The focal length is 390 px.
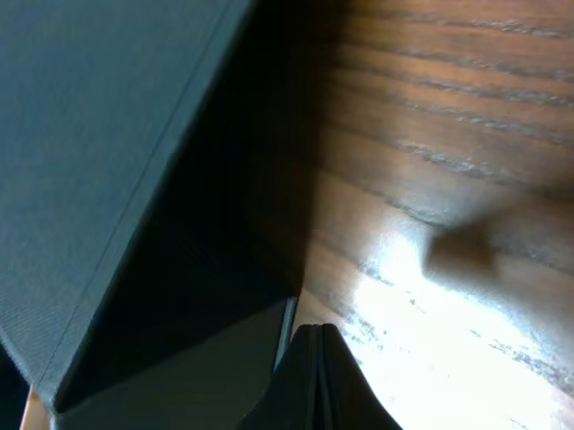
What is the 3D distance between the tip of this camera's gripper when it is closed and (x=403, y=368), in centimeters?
4.1

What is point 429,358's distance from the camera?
112 mm

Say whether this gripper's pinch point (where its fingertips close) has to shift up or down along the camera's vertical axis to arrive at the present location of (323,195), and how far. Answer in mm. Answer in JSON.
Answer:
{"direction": "up", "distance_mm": 41}

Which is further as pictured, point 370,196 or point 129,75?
point 370,196

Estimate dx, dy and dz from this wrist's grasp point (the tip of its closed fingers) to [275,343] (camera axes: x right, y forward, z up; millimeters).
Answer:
(-11, 50, -13)

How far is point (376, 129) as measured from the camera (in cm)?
11.0

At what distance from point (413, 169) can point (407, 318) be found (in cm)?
4.5

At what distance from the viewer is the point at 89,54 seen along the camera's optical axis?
0.107 m

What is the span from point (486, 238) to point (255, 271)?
87 mm

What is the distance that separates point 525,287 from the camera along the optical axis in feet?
0.297

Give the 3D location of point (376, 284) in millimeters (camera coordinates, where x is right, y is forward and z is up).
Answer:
(28, 120, -22)

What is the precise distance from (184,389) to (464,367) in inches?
3.17

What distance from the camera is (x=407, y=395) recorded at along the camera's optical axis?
0.120m

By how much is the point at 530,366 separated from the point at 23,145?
15.0 centimetres

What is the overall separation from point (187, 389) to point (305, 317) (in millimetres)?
48

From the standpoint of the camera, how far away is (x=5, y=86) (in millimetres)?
131

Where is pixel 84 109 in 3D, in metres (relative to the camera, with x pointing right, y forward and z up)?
(-0.051, 0.102, 0.027)

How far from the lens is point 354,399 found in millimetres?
61

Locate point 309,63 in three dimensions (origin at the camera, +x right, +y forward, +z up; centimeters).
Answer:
(0.7, 12.2, 4.8)

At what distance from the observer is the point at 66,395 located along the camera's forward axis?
0.292 ft

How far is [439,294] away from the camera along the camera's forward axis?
0.349 feet

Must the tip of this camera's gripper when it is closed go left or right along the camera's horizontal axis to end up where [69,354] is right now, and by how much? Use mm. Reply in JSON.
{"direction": "left", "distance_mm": 53}

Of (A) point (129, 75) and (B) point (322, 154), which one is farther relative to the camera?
(B) point (322, 154)

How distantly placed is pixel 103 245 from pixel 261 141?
72 mm

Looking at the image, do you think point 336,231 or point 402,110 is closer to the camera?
point 402,110
